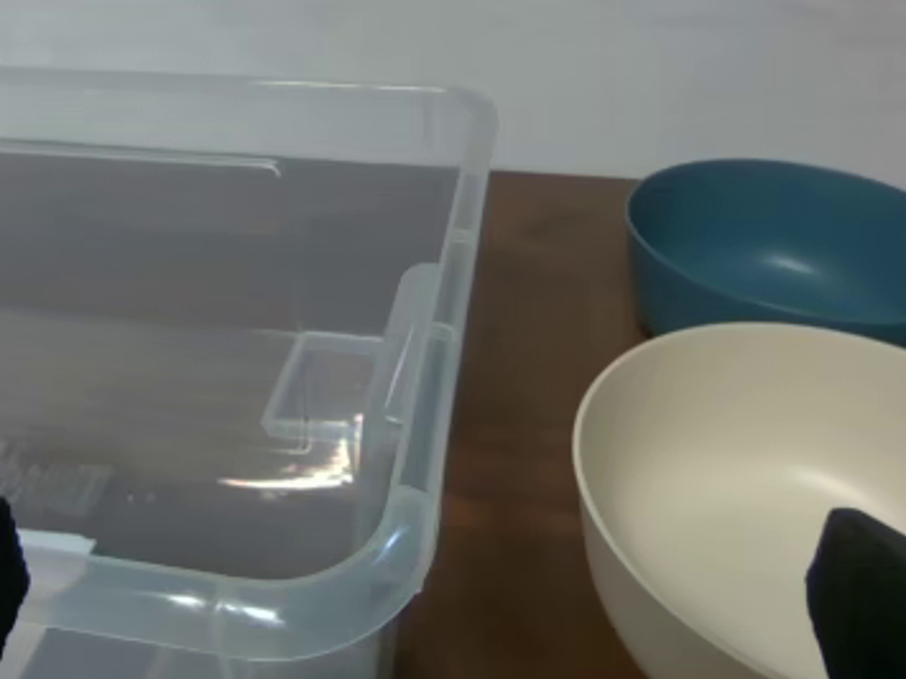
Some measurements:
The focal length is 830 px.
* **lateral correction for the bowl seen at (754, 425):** Right.
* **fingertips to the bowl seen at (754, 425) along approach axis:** 20 cm.
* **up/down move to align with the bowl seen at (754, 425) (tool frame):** Down 12 cm.
